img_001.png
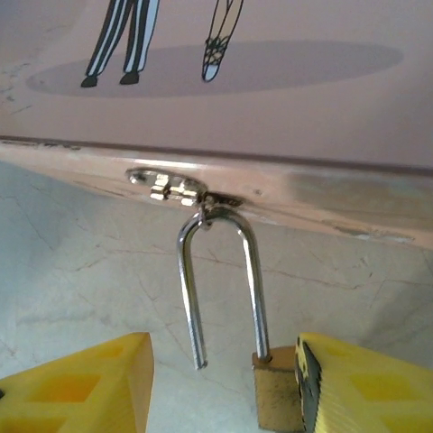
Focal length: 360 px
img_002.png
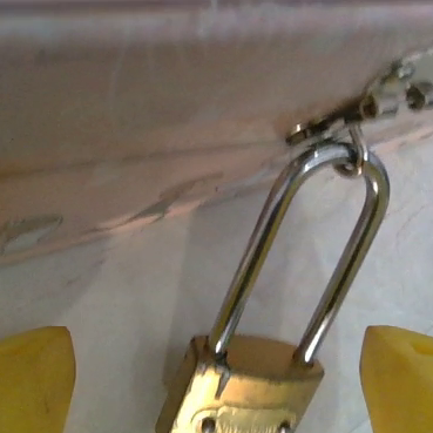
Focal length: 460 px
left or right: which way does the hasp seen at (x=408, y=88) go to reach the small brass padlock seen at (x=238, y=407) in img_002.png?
Left.
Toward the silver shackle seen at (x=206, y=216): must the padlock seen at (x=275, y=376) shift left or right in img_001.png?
Left.
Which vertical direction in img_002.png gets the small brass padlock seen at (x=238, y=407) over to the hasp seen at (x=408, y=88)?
Up.
